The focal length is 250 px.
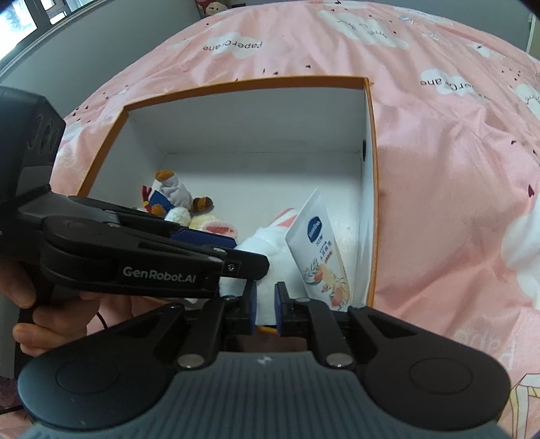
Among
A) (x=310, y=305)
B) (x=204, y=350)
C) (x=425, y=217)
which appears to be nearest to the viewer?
(x=204, y=350)

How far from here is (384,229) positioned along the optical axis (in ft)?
0.720

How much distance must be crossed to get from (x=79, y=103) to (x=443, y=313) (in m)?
1.683

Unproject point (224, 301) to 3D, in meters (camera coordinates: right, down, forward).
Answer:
(-0.016, 0.029, 0.097)

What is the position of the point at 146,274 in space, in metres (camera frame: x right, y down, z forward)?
(-0.048, 0.019, 0.093)

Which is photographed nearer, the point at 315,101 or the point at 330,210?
the point at 315,101

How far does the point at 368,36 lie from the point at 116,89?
0.704 metres

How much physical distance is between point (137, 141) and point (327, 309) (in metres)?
0.331

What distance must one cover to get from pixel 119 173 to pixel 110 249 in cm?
25.5

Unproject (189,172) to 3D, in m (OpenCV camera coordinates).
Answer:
(-0.107, -0.079, 0.341)

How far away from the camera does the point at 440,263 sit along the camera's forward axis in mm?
195

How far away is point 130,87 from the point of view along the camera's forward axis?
465mm

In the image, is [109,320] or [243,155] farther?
[243,155]

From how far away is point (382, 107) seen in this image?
0.293 m

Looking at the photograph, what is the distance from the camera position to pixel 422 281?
7.74 inches

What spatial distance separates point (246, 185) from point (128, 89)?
1.436ft

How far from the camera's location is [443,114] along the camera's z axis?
0.952 ft

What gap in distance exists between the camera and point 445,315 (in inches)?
6.36

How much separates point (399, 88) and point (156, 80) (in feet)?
1.602

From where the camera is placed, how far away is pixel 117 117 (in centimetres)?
26.4

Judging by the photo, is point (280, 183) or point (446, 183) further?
point (280, 183)

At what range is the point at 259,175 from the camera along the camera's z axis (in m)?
0.308

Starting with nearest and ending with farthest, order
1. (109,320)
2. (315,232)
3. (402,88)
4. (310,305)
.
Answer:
1. (310,305)
2. (315,232)
3. (109,320)
4. (402,88)
